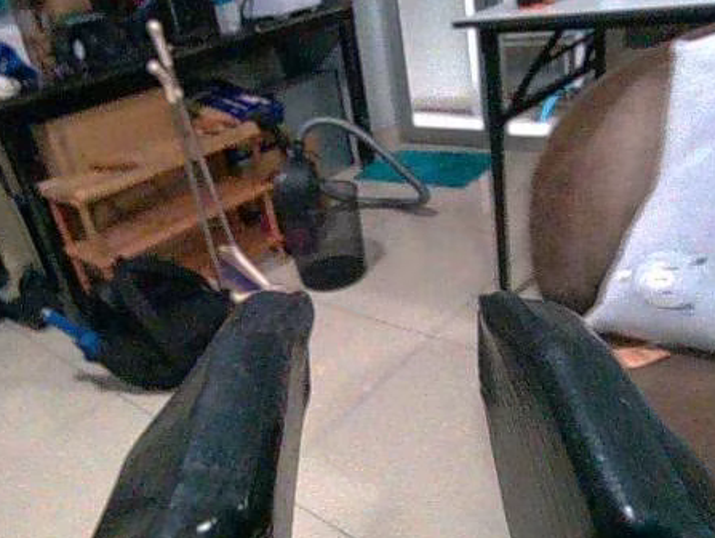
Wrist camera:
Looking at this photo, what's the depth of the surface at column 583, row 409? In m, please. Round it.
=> 0.07 metres
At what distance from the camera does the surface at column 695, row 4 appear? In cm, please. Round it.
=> 106 centimetres
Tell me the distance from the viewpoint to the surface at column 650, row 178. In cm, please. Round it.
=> 84 centimetres
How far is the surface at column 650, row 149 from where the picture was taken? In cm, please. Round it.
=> 85 centimetres
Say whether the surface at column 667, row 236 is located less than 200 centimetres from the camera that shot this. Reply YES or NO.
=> YES
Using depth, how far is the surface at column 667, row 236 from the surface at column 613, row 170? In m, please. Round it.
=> 0.13 metres
